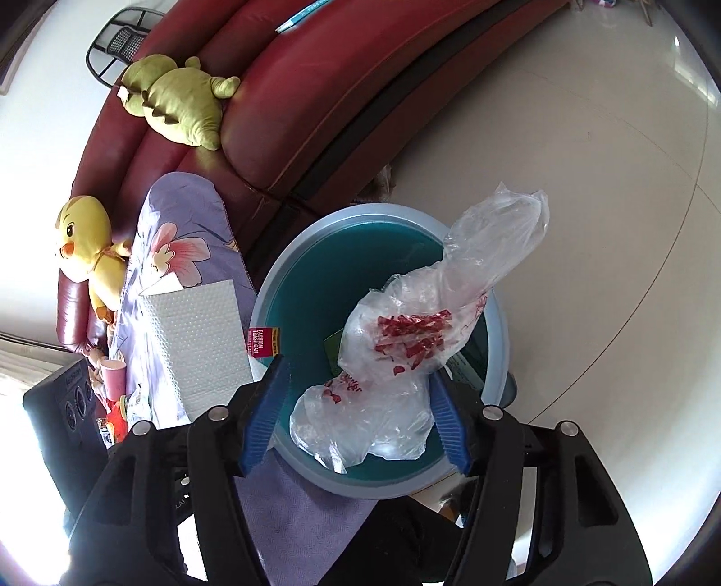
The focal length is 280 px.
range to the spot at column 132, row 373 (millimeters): 403
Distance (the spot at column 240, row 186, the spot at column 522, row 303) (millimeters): 597
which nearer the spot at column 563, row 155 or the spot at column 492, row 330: spot at column 492, row 330
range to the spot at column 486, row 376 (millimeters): 141
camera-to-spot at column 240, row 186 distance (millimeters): 459
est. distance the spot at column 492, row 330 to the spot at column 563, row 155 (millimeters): 631
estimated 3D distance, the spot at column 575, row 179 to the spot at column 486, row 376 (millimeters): 607
